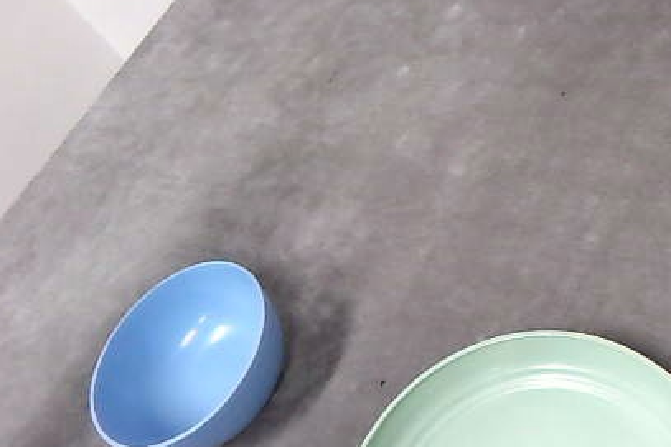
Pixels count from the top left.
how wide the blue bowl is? Approx. 13.2 cm.
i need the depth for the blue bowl Approx. 53.1 cm.
